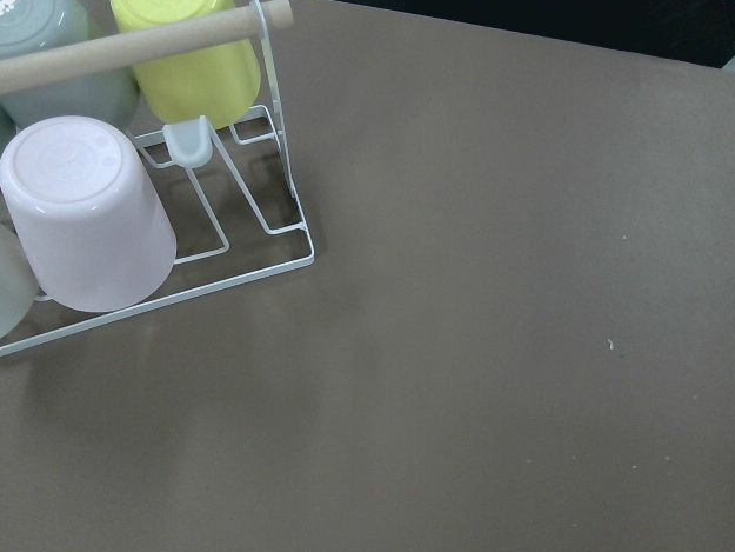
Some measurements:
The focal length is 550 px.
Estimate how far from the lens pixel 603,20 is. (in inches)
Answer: approximately 19.4 in
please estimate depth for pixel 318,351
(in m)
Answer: approximately 0.382 m
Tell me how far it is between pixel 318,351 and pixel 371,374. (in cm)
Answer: approximately 4.0 cm
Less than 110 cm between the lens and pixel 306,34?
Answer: yes
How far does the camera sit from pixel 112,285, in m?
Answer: approximately 0.277 m
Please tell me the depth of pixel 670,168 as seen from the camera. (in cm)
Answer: approximately 44.9 cm
